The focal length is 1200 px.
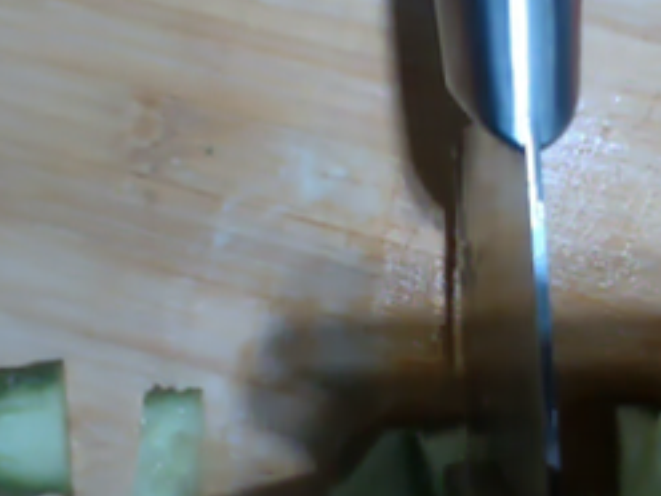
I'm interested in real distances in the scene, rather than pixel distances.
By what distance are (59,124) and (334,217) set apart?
65 mm

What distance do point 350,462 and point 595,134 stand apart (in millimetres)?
89

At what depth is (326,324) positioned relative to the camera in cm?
26.5

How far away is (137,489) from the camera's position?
0.883ft

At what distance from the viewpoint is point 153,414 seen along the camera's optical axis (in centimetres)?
26.8

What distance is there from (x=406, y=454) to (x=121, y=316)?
7.0cm

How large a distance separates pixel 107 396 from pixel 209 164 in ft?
0.186

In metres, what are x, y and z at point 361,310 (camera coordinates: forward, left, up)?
(0.265, -0.007, -0.014)

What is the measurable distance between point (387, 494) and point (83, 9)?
0.126 meters

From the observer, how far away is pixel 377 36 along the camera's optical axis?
10.35 inches

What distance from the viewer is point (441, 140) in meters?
0.263

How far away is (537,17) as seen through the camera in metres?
0.175

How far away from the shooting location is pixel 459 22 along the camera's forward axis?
0.588ft

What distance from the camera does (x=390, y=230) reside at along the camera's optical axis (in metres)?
0.264

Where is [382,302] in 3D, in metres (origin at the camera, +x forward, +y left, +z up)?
(0.264, -0.011, -0.012)

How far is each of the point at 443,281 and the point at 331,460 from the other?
0.152 feet

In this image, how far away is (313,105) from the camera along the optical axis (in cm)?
26.4

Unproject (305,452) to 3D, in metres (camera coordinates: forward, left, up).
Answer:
(0.267, 0.006, -0.045)
